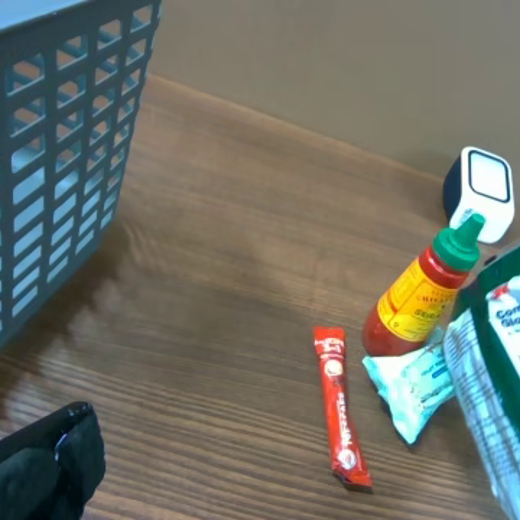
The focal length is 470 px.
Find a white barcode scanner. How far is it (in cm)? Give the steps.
Location: (477, 182)
Opposite edges: (447, 177), (513, 210)
Size in the image = √((513 - 447)² + (210 - 177)²) = 74 px
Physical size ≈ 11.0 cm
Depth = focal length × physical size / size in the image = 470 × 11.0 / 74 = 69.9 cm
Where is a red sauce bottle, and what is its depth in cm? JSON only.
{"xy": [419, 296], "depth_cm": 42.3}
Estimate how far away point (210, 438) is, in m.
0.368
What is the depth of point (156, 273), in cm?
46.0
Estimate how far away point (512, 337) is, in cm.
30.4
